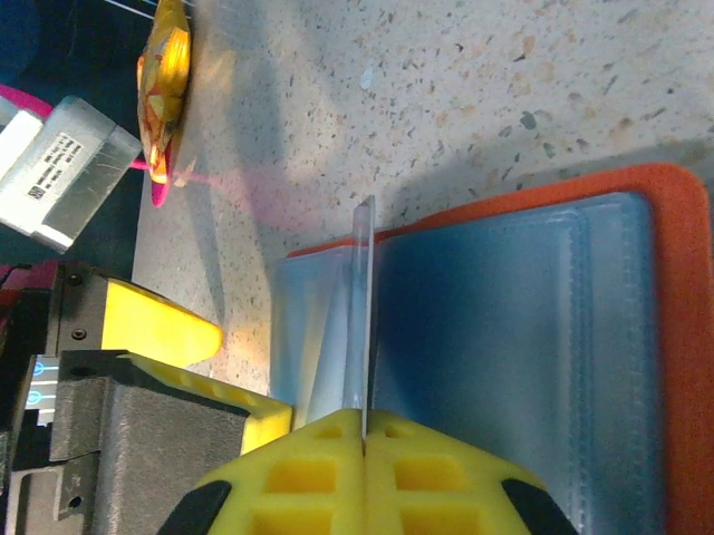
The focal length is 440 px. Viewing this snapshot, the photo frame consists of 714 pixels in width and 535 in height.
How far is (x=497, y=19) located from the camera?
0.106 meters

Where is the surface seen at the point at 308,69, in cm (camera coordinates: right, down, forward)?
(-2.2, -8.7, 18.7)

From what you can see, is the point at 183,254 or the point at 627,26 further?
the point at 183,254

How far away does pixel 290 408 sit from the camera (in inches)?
5.98

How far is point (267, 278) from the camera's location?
202mm

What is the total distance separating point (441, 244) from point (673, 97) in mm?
54

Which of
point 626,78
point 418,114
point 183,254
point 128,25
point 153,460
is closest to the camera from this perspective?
point 626,78

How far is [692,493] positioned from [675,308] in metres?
0.028

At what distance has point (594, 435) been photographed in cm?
7.6

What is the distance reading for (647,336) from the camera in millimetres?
71

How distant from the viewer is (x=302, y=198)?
0.181 metres

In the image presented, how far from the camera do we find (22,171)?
0.119 meters

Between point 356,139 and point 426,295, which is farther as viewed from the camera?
point 356,139

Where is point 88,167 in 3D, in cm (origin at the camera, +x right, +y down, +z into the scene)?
(-8.0, -3.1, 12.8)

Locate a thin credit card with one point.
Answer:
(364,312)

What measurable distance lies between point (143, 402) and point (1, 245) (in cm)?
54.0

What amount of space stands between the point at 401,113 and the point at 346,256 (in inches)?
1.89

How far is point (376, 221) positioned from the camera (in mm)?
138
